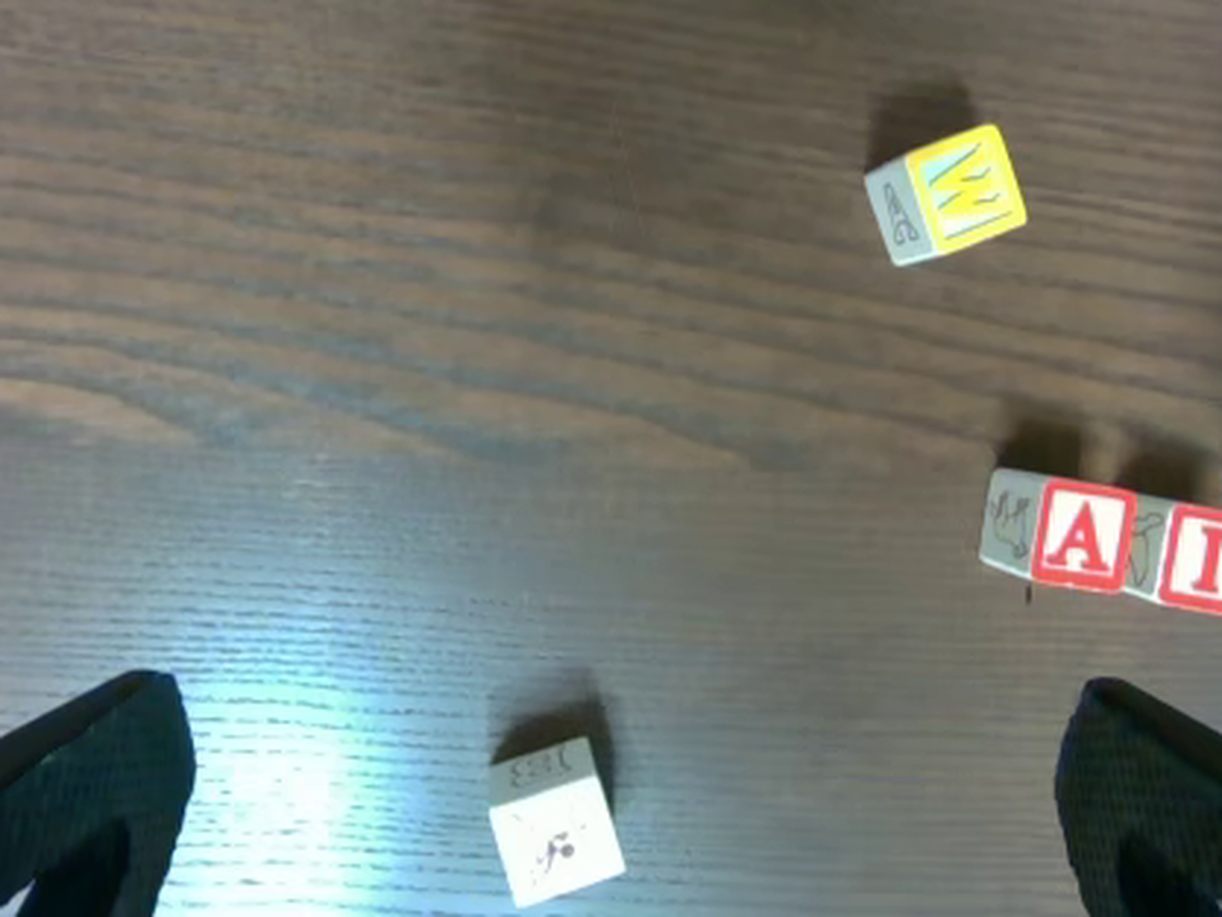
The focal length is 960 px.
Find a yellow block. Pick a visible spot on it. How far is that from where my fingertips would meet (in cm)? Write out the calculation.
Where the fingertips would meet: at (607, 727), depth ≈ 9.5 cm
Yellow block: at (956, 168), depth ≈ 26.4 cm
Ahead = object depth - fingertip depth = 26.4 - 9.5 = 16.9 cm
Right of the fingertips ≈ 9.5 cm
Down from the fingertips ≈ -9.6 cm
Distance = √(ahead² + right² + down²) = √(16.9² + 9.5² + (-9.6)²) = 21.6 cm
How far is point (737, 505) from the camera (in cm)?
28.9
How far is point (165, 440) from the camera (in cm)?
26.7
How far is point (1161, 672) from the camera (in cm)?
30.8
